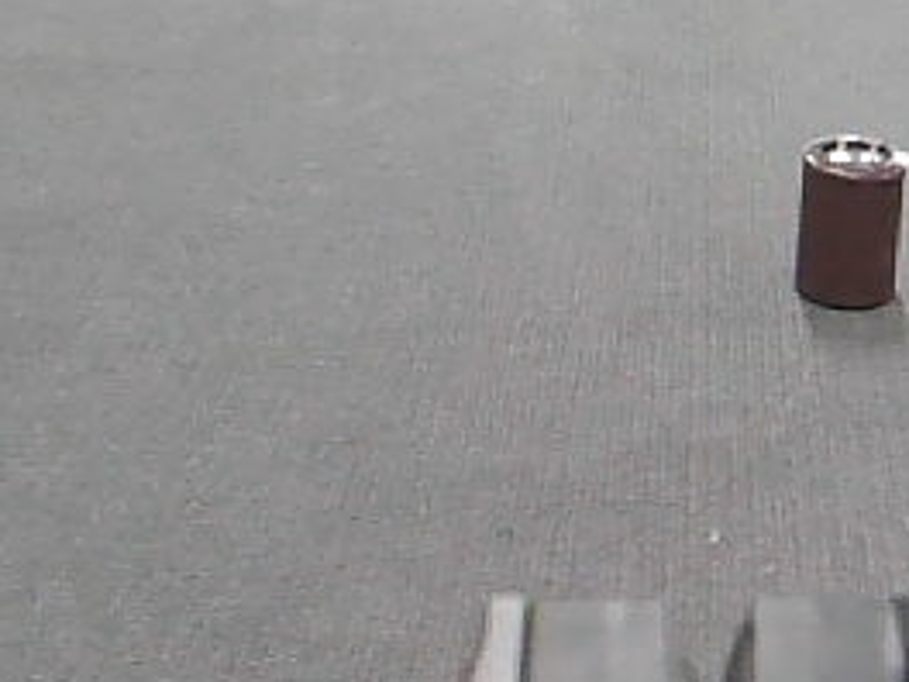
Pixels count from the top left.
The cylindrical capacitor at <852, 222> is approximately 27 mm in width.
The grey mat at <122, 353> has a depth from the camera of 430 mm.
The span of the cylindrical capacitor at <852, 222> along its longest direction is 48 mm.
